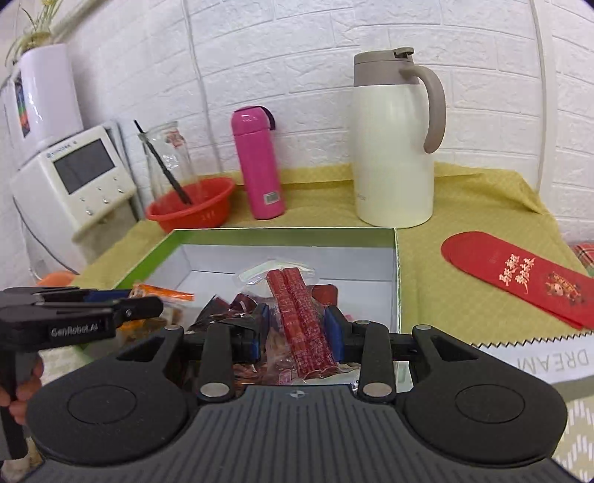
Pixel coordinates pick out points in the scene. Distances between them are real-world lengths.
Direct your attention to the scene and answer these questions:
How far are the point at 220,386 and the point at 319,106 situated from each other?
48.2cm

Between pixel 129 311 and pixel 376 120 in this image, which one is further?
pixel 376 120

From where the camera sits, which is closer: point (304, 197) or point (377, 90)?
point (377, 90)

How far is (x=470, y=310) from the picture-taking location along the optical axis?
0.233 m

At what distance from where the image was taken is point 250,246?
0.318m

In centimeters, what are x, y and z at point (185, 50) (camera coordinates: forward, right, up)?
(43.9, -23.3, 39.6)

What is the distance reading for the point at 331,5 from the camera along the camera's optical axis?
1.115ft

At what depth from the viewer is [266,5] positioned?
1.186 ft

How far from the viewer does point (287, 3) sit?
0.353 metres

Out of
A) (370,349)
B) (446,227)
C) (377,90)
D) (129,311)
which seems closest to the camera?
(370,349)

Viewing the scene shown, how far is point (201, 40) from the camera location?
1.385 feet

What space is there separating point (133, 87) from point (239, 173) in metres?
0.367

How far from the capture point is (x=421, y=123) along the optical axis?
0.322 m

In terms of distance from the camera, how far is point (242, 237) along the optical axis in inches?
12.36

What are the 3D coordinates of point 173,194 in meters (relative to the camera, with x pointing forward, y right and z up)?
(0.486, -0.237, 0.089)

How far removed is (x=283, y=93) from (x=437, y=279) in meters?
0.399

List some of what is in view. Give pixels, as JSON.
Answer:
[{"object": "red sausage pack", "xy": [301, 316]}]

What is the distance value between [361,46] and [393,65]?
0.126 meters
